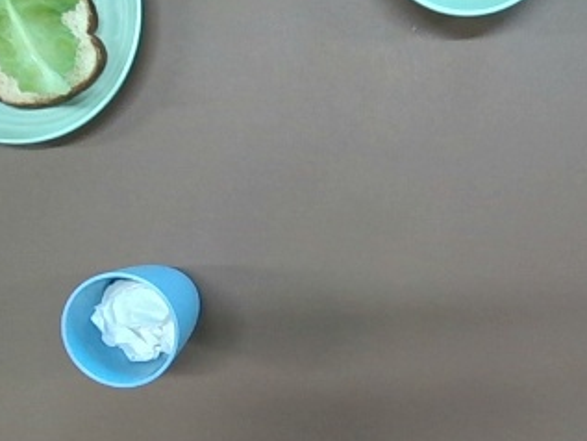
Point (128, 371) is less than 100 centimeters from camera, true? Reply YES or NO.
YES
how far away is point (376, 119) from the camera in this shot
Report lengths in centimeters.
That's 55.2 centimeters.
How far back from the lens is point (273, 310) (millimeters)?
Close to 576 millimeters.
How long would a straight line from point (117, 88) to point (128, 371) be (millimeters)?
Straight line: 207 millimeters.
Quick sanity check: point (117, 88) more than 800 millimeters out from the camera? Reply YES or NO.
NO
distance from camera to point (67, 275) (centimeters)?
Somewhere near 59.5 centimeters.
